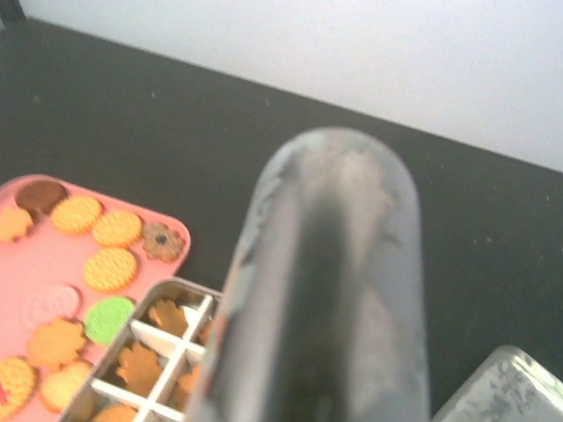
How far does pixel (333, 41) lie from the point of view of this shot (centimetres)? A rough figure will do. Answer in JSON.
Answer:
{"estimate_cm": 55}
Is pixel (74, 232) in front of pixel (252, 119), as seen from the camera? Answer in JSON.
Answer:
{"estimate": true}
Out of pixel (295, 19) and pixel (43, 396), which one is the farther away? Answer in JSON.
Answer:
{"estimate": "pixel (295, 19)"}
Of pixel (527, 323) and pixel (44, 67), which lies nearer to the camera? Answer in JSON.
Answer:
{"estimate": "pixel (527, 323)"}
